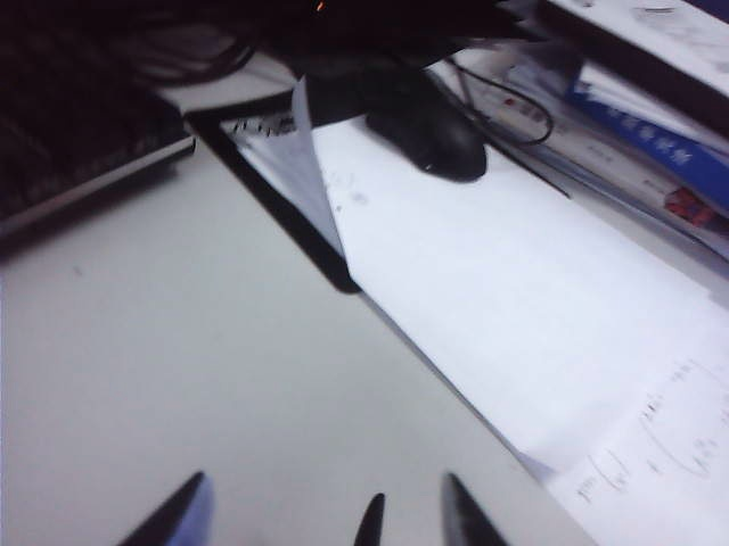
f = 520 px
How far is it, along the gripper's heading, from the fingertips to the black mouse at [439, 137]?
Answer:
Roughly 34 cm
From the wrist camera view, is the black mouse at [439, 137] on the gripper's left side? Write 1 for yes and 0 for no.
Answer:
0
